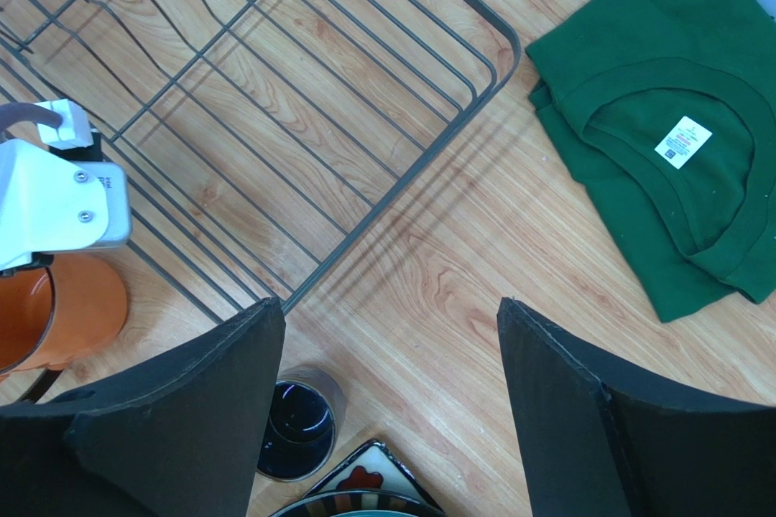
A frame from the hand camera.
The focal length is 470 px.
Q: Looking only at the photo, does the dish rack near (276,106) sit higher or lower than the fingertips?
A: higher
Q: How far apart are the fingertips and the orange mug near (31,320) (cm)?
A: ~33.8 cm
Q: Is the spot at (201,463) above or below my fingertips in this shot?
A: below
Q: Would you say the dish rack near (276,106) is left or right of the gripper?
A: left
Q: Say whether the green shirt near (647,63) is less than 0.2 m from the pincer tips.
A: no
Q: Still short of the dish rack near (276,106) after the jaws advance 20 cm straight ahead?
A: yes
